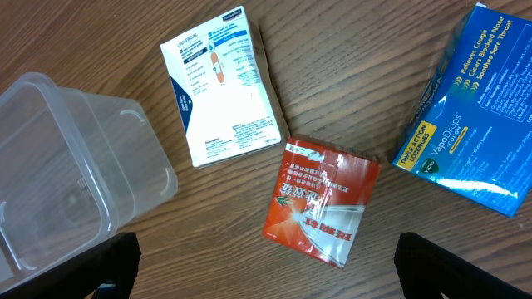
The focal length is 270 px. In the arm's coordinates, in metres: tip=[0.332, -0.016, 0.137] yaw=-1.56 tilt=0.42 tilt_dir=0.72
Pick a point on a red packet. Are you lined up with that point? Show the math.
Red packet: pixel (327, 178)
Going straight down, the gripper lands at: (307, 177)
Error right in the picture ≈ 0.016 m
Error up in the picture ≈ 0.001 m
Picture right, in the arm's axes = (cos(yaw), sin(yaw)) = (cos(-1.56), sin(-1.56)) = (0.011, -1.000)
Picture up, in the arm's axes = (-sin(yaw), cos(yaw)) = (1.000, 0.011)
Move = error right * picture right + error up * picture up = 0.016 * (0.011, -1.000) + 0.001 * (1.000, 0.011) = (0.001, -0.016) m
Goal = tip + move = (0.332, -0.016) + (0.001, -0.016) = (0.333, -0.032) m
Distance to move = sqrt(0.001^2 + (-0.016)^2) = 0.016 m
Lined up (within 0.02 m)? 0.016 < 0.02, so yes
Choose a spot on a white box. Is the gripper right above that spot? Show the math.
White box: pixel (214, 57)
Going straight down, the gripper lands at: (307, 177)
Error right in the picture ≈ -0.073 m
Error up in the picture ≈ 0.092 m
Picture right, in the arm's axes = (cos(yaw), sin(yaw)) = (cos(-1.56), sin(-1.56)) = (0.011, -1.000)
Picture up, in the arm's axes = (-sin(yaw), cos(yaw)) = (1.000, 0.011)
Move = error right * picture right + error up * picture up = -0.073 * (0.011, -1.000) + 0.092 * (1.000, 0.011) = (0.091, 0.074) m
Goal = tip + move = (0.332, -0.016) + (0.091, 0.074) = (0.423, 0.058) m
Distance to move = sqrt(0.091^2 + 0.074^2) = 0.117 m
Lined up (within 0.02 m)? 0.117 >= 0.02, so no
